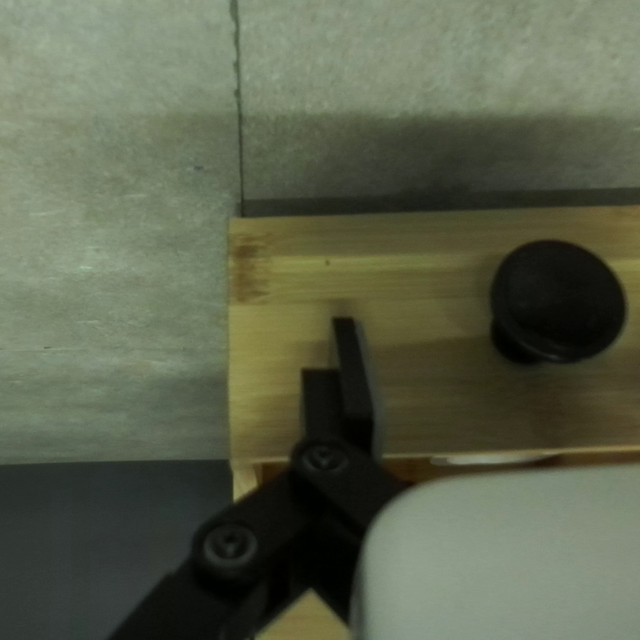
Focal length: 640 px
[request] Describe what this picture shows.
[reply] A close view from a gripper shows its jointed finger over a wooden drawer or box with a round knob, next to a speckled floor or wall surface.
[request] What would you say the width of the round black knob at (559, 301) is (meters)?
[reply] I'd say 0.033 m.
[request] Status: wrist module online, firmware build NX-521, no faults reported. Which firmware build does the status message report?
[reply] NX-521
[request] Find the distance between the round black knob at (559, 301) and the camera. Answer in meters.
[reply] 0.162 m, roughly.
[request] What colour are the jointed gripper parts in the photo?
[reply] Black
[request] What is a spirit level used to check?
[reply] It is used to check whether a surface is perfectly horizontal or vertical.
